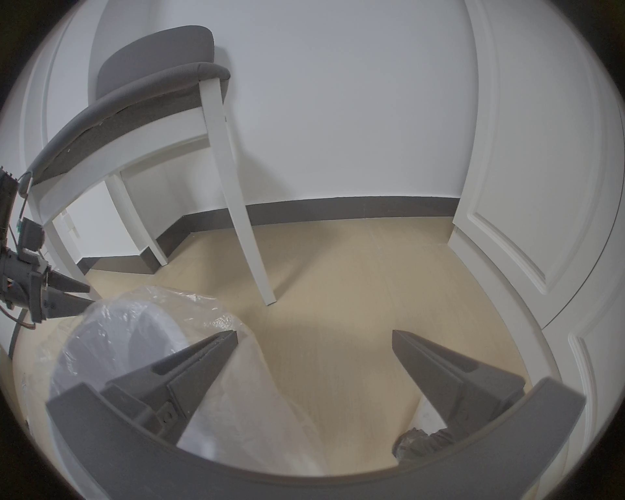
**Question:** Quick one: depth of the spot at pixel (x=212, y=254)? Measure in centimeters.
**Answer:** 55.3 cm

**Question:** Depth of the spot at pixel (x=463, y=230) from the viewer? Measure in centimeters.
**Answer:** 39.4 cm

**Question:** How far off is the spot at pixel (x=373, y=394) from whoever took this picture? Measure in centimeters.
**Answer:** 21.6 cm

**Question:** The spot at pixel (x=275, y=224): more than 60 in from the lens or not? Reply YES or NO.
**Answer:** NO

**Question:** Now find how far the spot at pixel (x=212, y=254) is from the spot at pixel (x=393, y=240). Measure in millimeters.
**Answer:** 639 mm

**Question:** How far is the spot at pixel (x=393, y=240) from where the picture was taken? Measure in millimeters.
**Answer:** 541 mm

